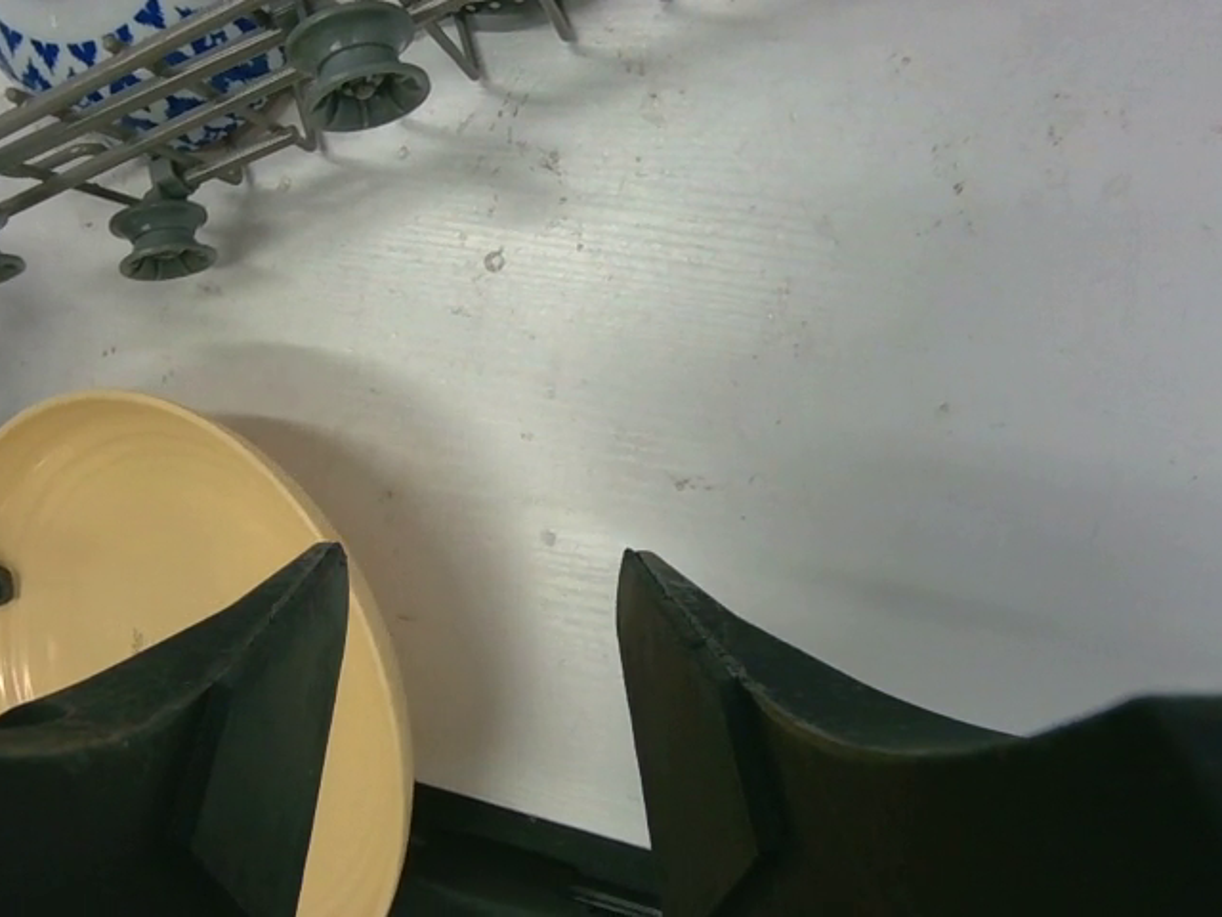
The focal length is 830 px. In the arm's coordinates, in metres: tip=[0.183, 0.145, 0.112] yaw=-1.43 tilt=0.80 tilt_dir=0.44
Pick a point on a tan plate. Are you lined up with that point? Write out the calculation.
Tan plate: at (134, 511)
Where the gripper would land if it went straight down: (592, 477)
Error right in the image ≈ -0.157 m
Error up in the image ≈ -0.016 m
Image right, in the arm's axes = (cos(yaw), sin(yaw)) = (cos(-1.43), sin(-1.43)) = (0.140, -0.990)
Image up, in the arm's axes = (-sin(yaw), cos(yaw)) = (0.990, 0.140)
Move = error right × image right + error up × image up = -0.157 × (0.140, -0.990) + (-0.016) × (0.990, 0.140) = (-0.038, 0.153) m
Target = tip + move = (0.183, 0.145) + (-0.038, 0.153) = (0.145, 0.298) m
Distance to move = √((-0.038)² + 0.153²) = 0.158 m
Lined up (within 0.02 m)? 0.158 ≥ 0.02, so no
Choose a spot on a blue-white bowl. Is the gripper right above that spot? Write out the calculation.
Blue-white bowl: at (39, 37)
Where the gripper would land if it went straight down: (592, 477)
Error right in the image ≈ -0.149 m
Error up in the image ≈ 0.126 m
Image right, in the arm's axes = (cos(yaw), sin(yaw)) = (cos(-1.43), sin(-1.43)) = (0.140, -0.990)
Image up, in the arm's axes = (-sin(yaw), cos(yaw)) = (0.990, 0.140)
Move = error right × image right + error up × image up = -0.149 × (0.140, -0.990) + 0.126 × (0.990, 0.140) = (0.104, 0.165) m
Target = tip + move = (0.183, 0.145) + (0.104, 0.165) = (0.287, 0.310) m
Distance to move = √(0.104² + 0.165²) = 0.195 m
Lined up (within 0.02 m)? 0.195 ≥ 0.02, so no
